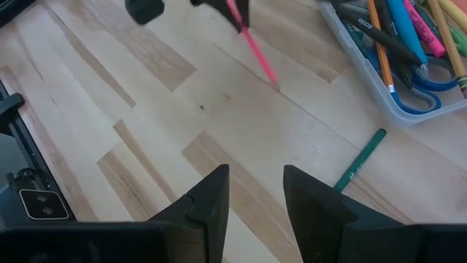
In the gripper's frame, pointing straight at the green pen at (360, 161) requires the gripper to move down.
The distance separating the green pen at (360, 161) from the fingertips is 16.9 cm.
